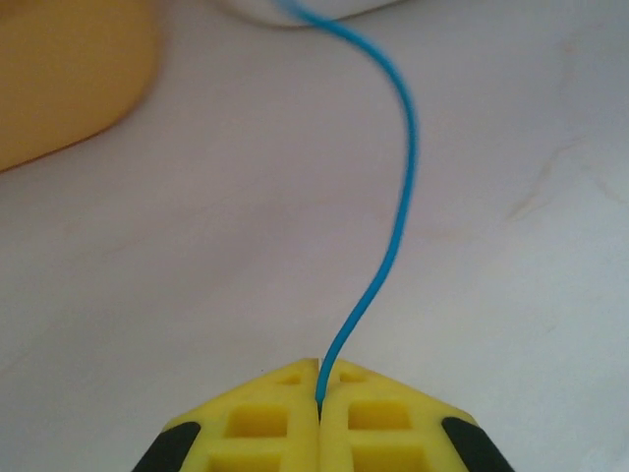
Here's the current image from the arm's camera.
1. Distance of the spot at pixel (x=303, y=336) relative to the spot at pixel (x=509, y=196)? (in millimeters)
Estimated: 84 millimeters.
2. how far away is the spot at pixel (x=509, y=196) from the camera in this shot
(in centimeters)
It's about 13.1 centimeters away.
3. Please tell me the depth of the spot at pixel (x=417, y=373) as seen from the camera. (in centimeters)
It's 11.2 centimeters away.
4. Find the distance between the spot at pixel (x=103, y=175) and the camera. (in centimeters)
Estimated at 13.5 centimeters.
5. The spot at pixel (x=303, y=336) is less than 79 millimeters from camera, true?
no
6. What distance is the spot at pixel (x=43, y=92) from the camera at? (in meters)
The spot at pixel (x=43, y=92) sits about 0.105 meters away.
